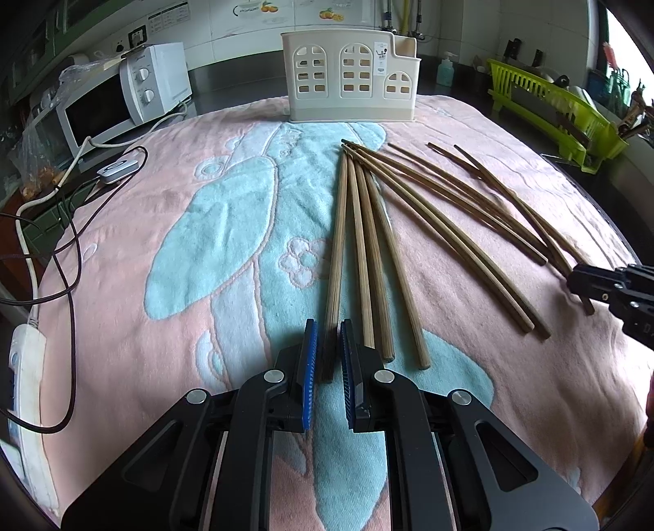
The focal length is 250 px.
Input: If you measured from the camera, would the point at <399, 206> or the cream plastic holder @ <352, 78> be closer?
Output: the point at <399, 206>
Input: Find the distance between the point at <298, 360> and the camera.
Output: around 3.6 in
Input: how about the point at <314, 287>, is it farther than 14 in from the camera
Output: no
Input: Find the distance between the point at <135, 234> and the camera.
Output: around 7.2 in
Input: Compute the depth of the point at <290, 122> in camera coordinates.
Output: around 13.0 in
Input: Which of the point at <442, 407> and the point at <451, 190> is the camera farther from?
Output: the point at <451, 190>
